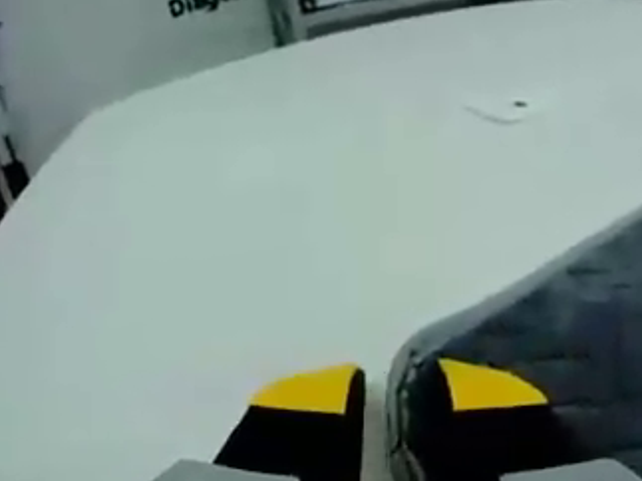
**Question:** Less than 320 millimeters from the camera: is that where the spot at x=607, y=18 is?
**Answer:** No

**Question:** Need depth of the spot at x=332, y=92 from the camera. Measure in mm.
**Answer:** Roughly 414 millimeters

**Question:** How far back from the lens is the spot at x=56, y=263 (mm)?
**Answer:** Roughly 248 millimeters

